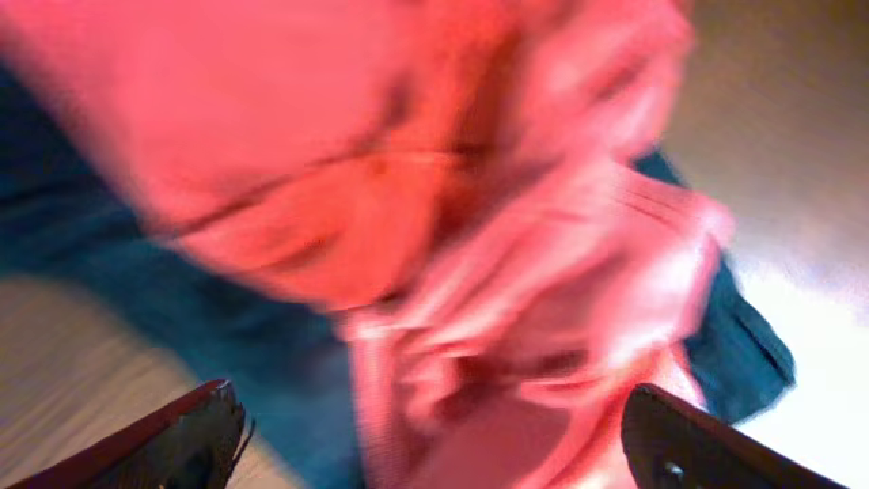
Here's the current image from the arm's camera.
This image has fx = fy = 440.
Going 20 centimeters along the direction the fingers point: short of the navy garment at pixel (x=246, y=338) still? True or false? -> false
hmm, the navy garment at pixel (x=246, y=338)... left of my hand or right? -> Left.
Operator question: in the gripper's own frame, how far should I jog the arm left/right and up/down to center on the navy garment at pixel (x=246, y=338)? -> 8.6 centimeters left; 5.4 centimeters down.
